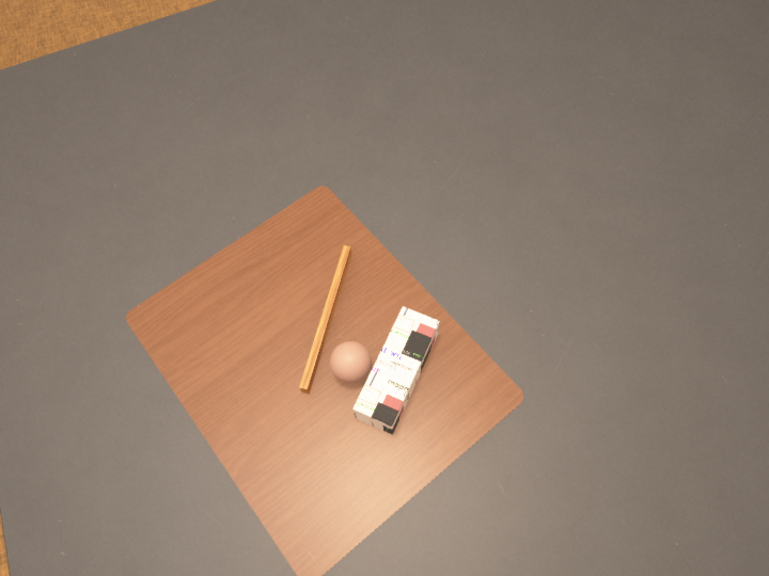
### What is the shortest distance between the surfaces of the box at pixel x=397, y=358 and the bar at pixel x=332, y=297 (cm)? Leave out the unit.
6

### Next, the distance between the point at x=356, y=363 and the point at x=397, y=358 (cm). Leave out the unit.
4

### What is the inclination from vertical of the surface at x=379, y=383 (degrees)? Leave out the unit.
90

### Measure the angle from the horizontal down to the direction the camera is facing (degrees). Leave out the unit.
63

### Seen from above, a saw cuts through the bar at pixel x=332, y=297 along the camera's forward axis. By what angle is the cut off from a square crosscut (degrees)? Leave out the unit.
76

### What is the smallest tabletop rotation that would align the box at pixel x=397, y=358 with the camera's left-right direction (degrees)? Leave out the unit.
65

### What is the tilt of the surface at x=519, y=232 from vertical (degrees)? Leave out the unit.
90

